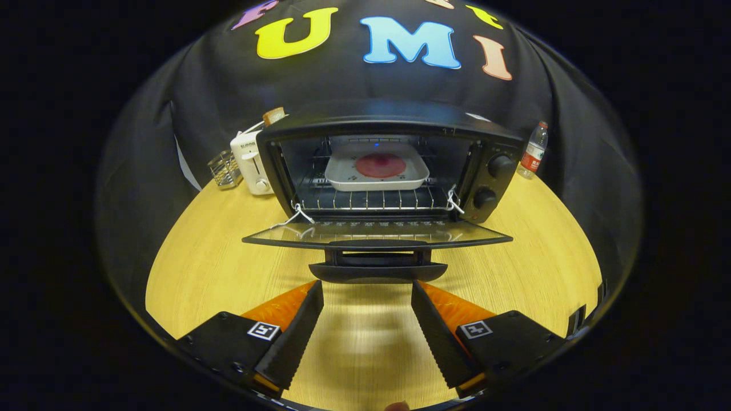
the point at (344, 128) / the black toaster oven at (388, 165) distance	0.155 metres
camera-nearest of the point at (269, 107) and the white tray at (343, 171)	The white tray at (343, 171)
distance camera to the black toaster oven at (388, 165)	0.300 metres
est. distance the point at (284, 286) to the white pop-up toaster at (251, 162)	0.232 metres
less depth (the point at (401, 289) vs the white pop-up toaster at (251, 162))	The point at (401, 289)
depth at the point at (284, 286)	0.191 metres
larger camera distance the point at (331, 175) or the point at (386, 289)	The point at (331, 175)
